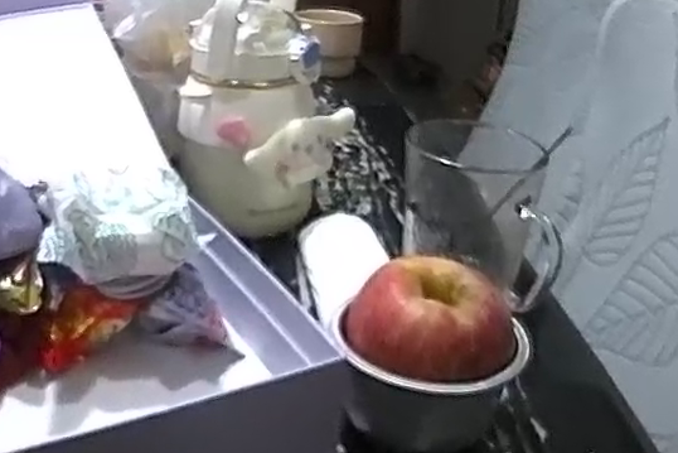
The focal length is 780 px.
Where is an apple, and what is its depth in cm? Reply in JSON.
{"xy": [426, 318], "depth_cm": 33.3}
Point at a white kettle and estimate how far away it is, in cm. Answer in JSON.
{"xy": [258, 141], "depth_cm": 50.2}
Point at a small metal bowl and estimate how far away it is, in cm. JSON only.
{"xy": [412, 415], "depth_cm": 34.6}
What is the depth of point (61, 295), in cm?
42.1
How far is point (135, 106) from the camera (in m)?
0.54
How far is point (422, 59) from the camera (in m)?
3.71
